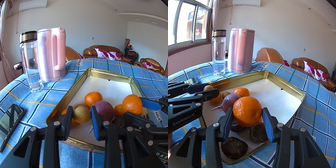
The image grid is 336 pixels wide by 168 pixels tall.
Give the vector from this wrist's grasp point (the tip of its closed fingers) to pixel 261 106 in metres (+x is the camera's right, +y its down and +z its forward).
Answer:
(0.020, -0.012, -0.011)

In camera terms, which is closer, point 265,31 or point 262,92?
point 262,92

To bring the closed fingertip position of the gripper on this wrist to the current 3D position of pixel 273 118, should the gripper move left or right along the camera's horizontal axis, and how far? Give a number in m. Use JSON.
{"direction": "right", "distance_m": 0.033}

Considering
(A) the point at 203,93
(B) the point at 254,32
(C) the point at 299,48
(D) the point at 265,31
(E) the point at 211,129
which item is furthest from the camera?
(C) the point at 299,48

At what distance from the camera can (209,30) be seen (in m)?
1.518

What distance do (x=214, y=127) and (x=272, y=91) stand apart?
0.243m

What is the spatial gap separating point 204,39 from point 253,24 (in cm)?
142.8

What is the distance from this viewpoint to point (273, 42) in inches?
85.32

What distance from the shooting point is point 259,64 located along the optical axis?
0.460 metres

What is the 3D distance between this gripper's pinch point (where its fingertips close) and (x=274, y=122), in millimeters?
56

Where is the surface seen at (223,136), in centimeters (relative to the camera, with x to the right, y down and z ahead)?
(-2.7, 5.0, 6.0)

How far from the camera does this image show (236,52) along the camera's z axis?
350 mm

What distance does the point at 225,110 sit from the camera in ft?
0.490

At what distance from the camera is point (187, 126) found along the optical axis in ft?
0.389

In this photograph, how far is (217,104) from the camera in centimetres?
19.7

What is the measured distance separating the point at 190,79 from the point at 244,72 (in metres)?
0.275

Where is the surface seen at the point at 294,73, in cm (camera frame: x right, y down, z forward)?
(22.1, -5.9, 36.5)

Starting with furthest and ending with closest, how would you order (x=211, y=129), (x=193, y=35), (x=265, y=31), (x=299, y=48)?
(x=299, y=48) > (x=265, y=31) > (x=193, y=35) > (x=211, y=129)

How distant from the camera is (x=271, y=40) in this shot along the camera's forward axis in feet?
7.004

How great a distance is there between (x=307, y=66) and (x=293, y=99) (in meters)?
2.342

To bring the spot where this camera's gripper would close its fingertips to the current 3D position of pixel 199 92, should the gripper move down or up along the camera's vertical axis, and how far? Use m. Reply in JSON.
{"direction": "up", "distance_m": 0.031}

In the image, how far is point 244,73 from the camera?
0.411 metres

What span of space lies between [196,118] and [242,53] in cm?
28.6

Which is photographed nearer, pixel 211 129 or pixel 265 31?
pixel 211 129

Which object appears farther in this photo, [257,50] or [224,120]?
[257,50]

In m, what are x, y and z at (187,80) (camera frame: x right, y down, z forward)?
(-0.290, -0.020, 0.272)

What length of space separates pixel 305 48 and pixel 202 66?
304.5cm
